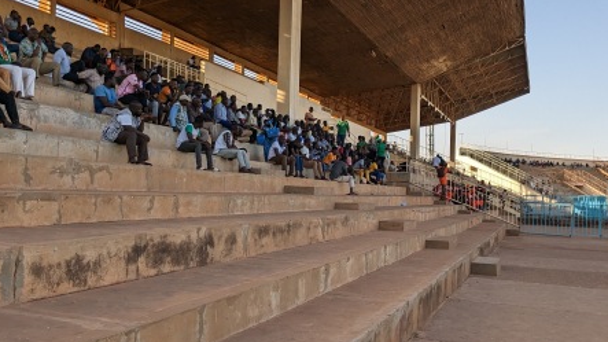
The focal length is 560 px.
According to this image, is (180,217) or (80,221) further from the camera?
(180,217)

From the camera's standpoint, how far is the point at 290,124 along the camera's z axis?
17910 millimetres

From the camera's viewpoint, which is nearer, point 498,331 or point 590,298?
point 498,331

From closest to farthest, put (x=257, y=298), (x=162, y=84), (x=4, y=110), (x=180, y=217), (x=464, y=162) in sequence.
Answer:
(x=257, y=298) → (x=180, y=217) → (x=4, y=110) → (x=162, y=84) → (x=464, y=162)

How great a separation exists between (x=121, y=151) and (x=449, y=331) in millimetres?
4553

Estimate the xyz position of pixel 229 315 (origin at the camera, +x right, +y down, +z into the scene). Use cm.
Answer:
(-40, 78, 308)

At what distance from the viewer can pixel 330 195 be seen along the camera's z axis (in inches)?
373

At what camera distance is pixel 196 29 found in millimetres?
24334

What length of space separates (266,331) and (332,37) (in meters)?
22.7

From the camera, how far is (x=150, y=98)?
401 inches

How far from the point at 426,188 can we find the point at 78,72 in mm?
12455

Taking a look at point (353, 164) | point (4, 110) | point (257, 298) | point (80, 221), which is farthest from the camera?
point (353, 164)

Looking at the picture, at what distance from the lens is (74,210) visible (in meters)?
3.91

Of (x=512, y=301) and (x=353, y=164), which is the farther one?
(x=353, y=164)

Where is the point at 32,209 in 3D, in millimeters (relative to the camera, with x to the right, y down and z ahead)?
(-1692, 237, 3578)

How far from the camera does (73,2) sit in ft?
64.5

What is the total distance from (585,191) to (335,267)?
53.7 metres

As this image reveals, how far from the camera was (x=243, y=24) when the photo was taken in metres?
23.5

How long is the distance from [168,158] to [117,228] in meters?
4.98

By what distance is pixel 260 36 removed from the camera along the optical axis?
24.9 m

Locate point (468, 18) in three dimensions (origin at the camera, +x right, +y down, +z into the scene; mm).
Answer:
(7688, -7112, 25426)

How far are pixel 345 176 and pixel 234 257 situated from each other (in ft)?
34.7

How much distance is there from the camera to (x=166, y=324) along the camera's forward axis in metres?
2.55
